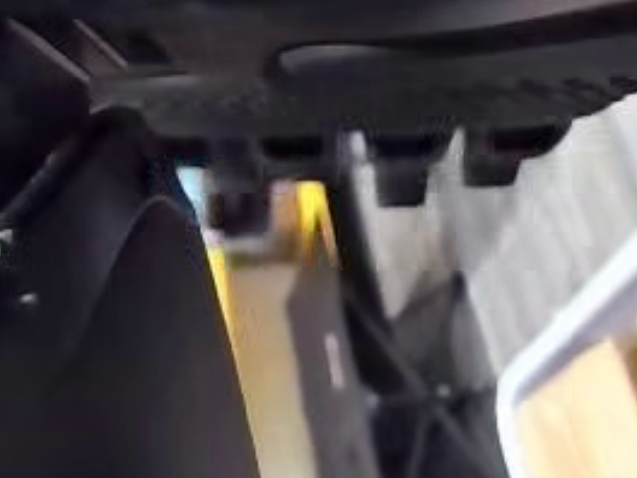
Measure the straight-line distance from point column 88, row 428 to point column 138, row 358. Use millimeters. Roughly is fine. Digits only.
8
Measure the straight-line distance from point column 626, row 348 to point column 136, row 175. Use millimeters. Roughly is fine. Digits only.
374
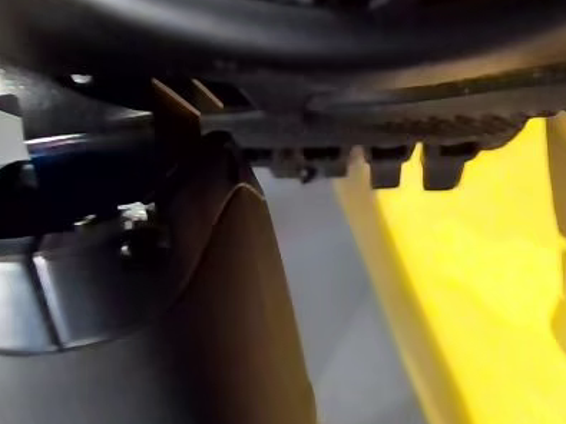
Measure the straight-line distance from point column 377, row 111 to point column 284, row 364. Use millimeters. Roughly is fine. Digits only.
47
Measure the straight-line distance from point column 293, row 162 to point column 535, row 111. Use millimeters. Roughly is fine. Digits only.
51
